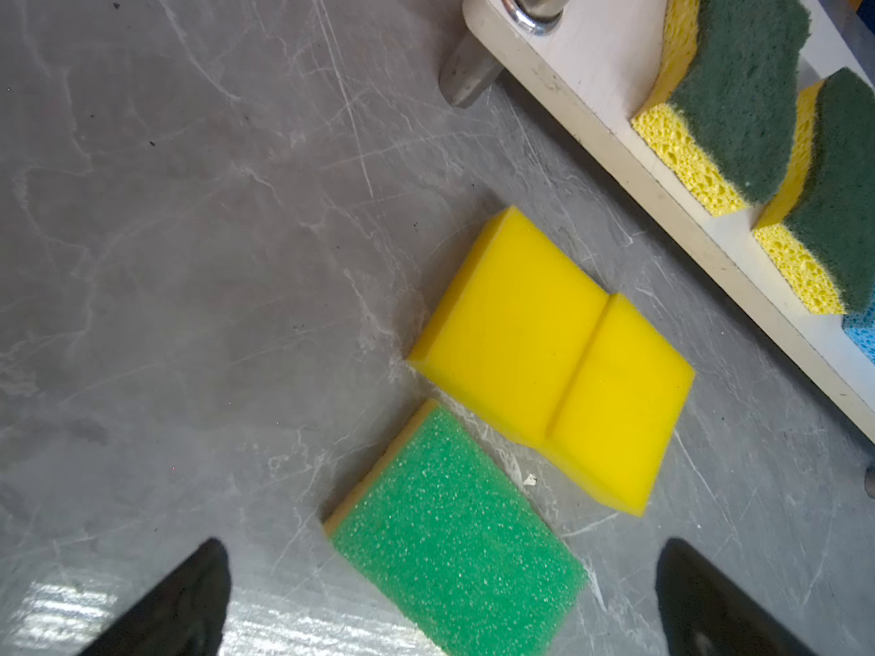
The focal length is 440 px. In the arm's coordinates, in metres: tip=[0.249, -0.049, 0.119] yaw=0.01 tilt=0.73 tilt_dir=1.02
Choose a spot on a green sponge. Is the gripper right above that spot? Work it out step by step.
Green sponge: pixel (437, 528)
Where the gripper would land: (330, 471)
Offset right in the picture ≈ 0.042 m
Offset up in the picture ≈ -0.022 m
Picture right, in the arm's axes = (cos(yaw), sin(yaw)) = (cos(0.01), sin(0.01)) = (1.000, 0.010)
Picture up, in the arm's axes = (-sin(yaw), cos(yaw)) = (-0.010, 1.000)
Move = offset right × picture right + offset up × picture up = 0.042 × (1.000, 0.010) + (-0.022) × (-0.010, 1.000) = (0.042, -0.022) m
New position = tip + move = (0.249, -0.049) + (0.042, -0.022) = (0.291, -0.071) m
Distance to move = √(0.042² + (-0.022)²) = 0.047 m
Lined up (within 0.02 m)? 0.047 ≥ 0.02, so no
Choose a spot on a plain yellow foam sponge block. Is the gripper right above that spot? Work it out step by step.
Plain yellow foam sponge block: pixel (547, 355)
Where the gripper would land: (330, 471)
Offset right in the picture ≈ 0.096 m
Offset up in the picture ≈ 0.048 m
Picture right, in the arm's axes = (cos(yaw), sin(yaw)) = (cos(0.01), sin(0.01)) = (1.000, 0.010)
Picture up, in the arm's axes = (-sin(yaw), cos(yaw)) = (-0.010, 1.000)
Move = offset right × picture right + offset up × picture up = 0.096 × (1.000, 0.010) + 0.048 × (-0.010, 1.000) = (0.096, 0.049) m
New position = tip + move = (0.249, -0.049) + (0.096, 0.049) = (0.345, 0.000) m
Distance to move = √(0.096² + 0.049²) = 0.108 m
Lined up (within 0.02 m)? 0.108 ≥ 0.02, so no
